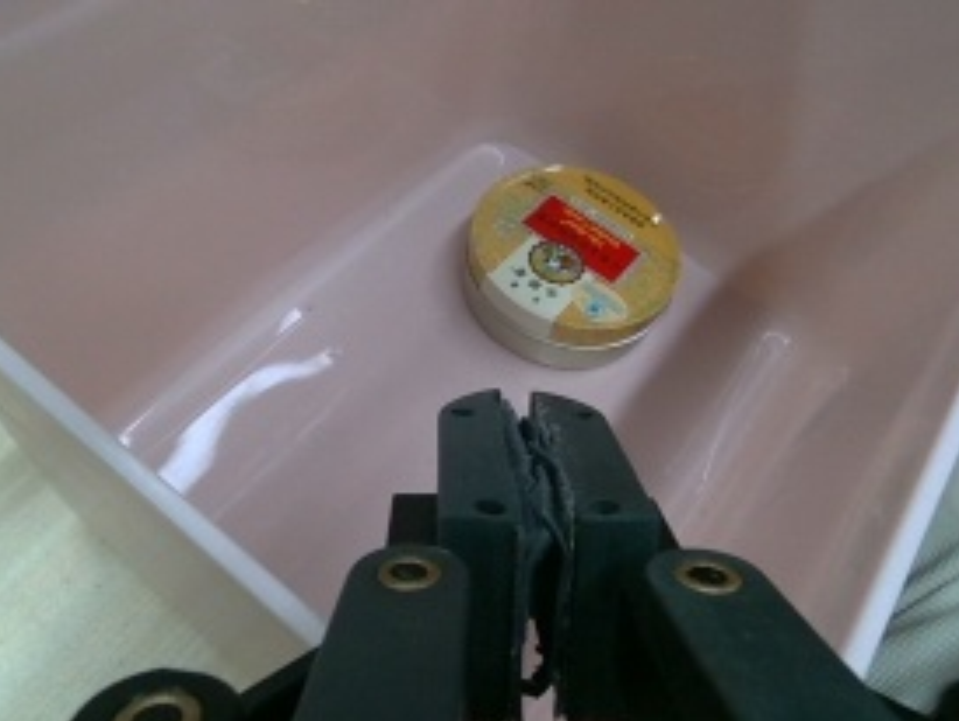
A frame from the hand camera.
Input: Width across the round tin located at x=572, y=239, please.
[1] 5.9 inches
[2] 3.9 inches
[3] 2.6 inches
[4] 8.8 inches
Output: 3
Input: So how far away from us is the round tin located at x=572, y=239 in this picture?
[1] 9.5 inches
[2] 1.3 inches
[3] 2.6 inches
[4] 4.9 inches
Output: 1
